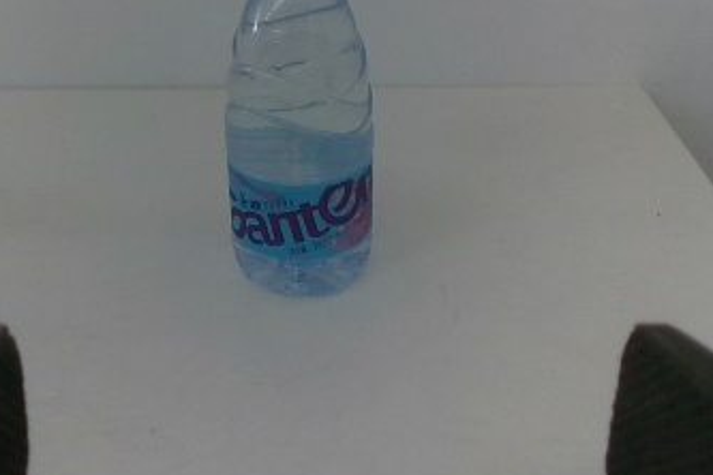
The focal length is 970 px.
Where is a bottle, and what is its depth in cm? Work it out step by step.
Location: (298, 108)
Endpoints: (228, 103), (371, 103)
Size in the image = 371 − 228 = 143 px
Physical size ≈ 6.2 cm
Distance from the camera = focal length × physical size ÷ size in the image = 970 × 6.2 ÷ 143 = 42.1 cm
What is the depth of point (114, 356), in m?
0.407
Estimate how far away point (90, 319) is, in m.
0.431
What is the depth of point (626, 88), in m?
0.649
